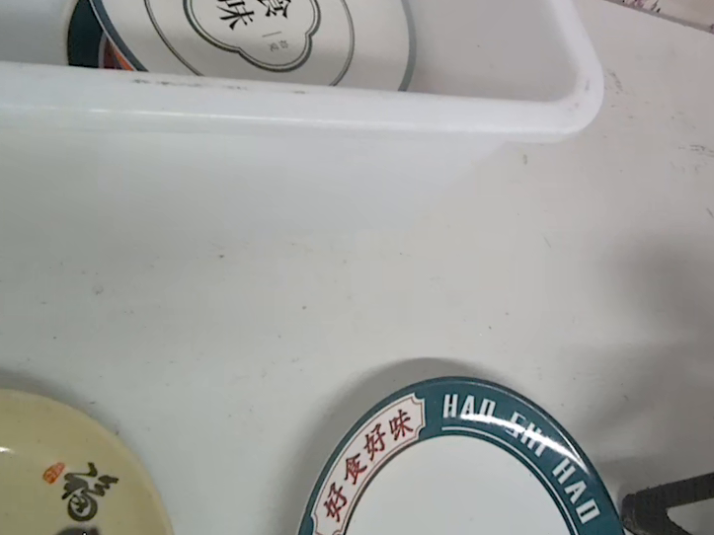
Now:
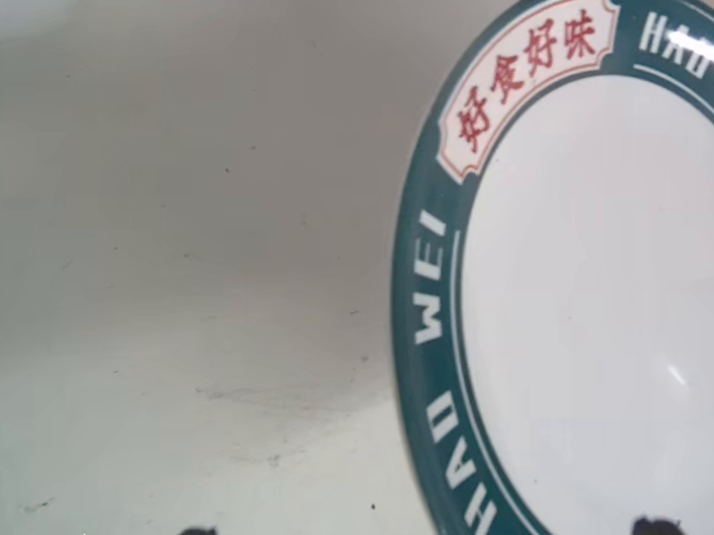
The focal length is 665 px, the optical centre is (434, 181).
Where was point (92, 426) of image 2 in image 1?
[408, 490]
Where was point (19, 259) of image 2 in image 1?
[373, 369]
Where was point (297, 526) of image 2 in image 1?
out of view
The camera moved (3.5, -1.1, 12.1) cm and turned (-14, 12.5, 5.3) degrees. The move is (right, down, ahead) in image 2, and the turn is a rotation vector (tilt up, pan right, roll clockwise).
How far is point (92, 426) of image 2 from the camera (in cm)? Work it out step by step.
Same point in image 1: (408, 490)
Lens distortion: small, but non-square pixels can throw off triangulation
Depth ≈ 21.4 cm
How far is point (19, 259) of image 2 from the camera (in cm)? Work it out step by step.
Same point in image 1: (373, 369)
Lens distortion: small, but non-square pixels can throw off triangulation
Depth ≈ 21.8 cm
